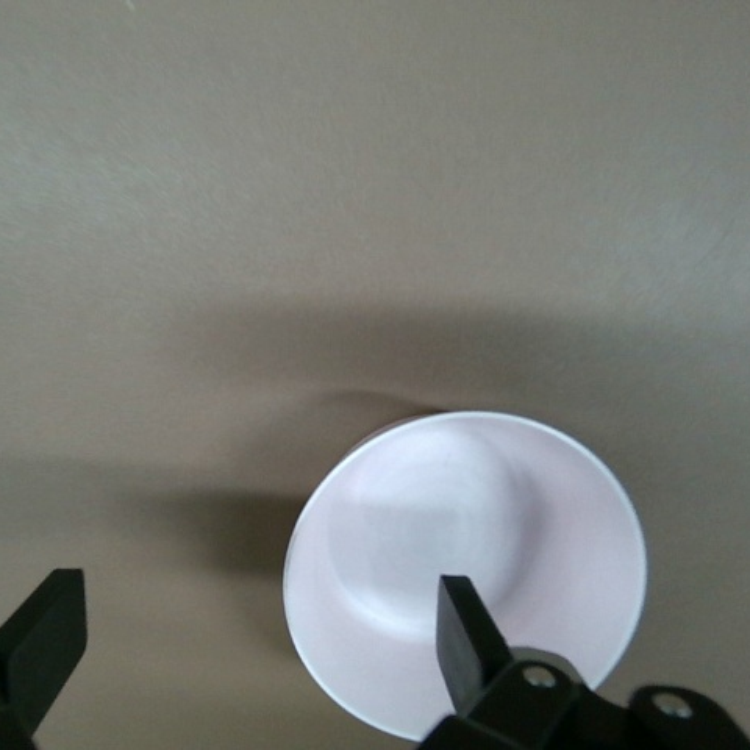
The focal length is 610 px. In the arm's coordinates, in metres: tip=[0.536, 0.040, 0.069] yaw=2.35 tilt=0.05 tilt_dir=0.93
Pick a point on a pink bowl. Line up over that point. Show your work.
Pink bowl: pixel (467, 561)
Where the gripper would land: (272, 510)
Offset right in the picture ≈ 0.078 m
Offset up in the picture ≈ -0.022 m
Picture right, in the arm's axes = (cos(yaw), sin(yaw)) = (cos(2.35), sin(2.35)) = (-0.703, 0.711)
Picture up, in the arm's axes = (-sin(yaw), cos(yaw)) = (-0.711, -0.703)
Move = offset right × picture right + offset up × picture up = 0.078 × (-0.703, 0.711) + (-0.022) × (-0.711, -0.703) = (-0.039, 0.071) m
Target = tip + move = (0.536, 0.040) + (-0.039, 0.071) = (0.497, 0.111) m
Distance to move = √((-0.039)² + 0.071²) = 0.081 m
Lined up already (within 0.02 m)? 0.081 ≥ 0.02, so no
